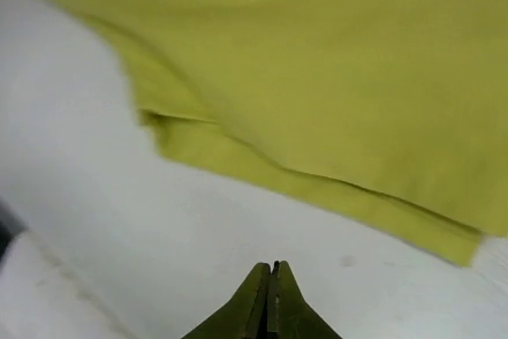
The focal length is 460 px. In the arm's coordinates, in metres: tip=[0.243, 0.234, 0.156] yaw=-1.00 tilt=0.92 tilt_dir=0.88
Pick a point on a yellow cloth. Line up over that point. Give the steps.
Yellow cloth: pixel (397, 81)
Spot straight below the gripper: (366, 241)
Error right in the picture ≈ 0.023 m
Error up in the picture ≈ 0.090 m
Picture right, in the arm's axes = (cos(yaw), sin(yaw)) = (cos(-1.00), sin(-1.00)) = (0.540, -0.841)
Picture up, in the arm's axes = (-sin(yaw), cos(yaw)) = (0.841, 0.540)
Move = error right · picture right + error up · picture up = 0.023 · (0.540, -0.841) + 0.090 · (0.841, 0.540) = (0.088, 0.029) m
New position = tip + move = (0.243, 0.234) + (0.088, 0.029) = (0.331, 0.263) m
Distance to move = √(0.088² + 0.029²) = 0.093 m
Lined up before moving (within 0.02 m)? 0.093 ≥ 0.02, so no
